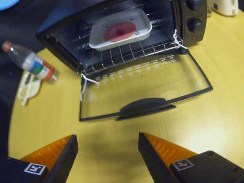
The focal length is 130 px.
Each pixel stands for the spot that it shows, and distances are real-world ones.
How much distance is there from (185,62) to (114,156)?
0.279 metres

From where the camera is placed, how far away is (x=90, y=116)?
0.291 meters

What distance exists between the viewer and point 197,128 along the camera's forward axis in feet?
0.694

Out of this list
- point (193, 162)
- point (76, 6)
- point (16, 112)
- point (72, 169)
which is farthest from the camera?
point (16, 112)

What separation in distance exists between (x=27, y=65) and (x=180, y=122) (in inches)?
15.43

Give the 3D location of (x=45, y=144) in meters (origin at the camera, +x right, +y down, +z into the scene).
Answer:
(-0.215, 0.182, 0.303)

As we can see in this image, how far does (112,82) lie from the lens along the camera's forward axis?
0.305 m

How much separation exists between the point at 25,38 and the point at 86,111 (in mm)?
589

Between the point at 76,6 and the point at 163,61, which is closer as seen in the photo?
the point at 76,6

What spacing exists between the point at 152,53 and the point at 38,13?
559 mm

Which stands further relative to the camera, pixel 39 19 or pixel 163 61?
pixel 39 19

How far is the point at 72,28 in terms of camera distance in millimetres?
294

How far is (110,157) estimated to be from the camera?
0.241m

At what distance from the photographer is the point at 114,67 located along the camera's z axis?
0.986ft

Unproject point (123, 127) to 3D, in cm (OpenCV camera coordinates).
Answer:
(0.4, 8.6, 26.0)

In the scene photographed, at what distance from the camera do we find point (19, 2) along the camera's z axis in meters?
0.299

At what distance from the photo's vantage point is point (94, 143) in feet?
0.867
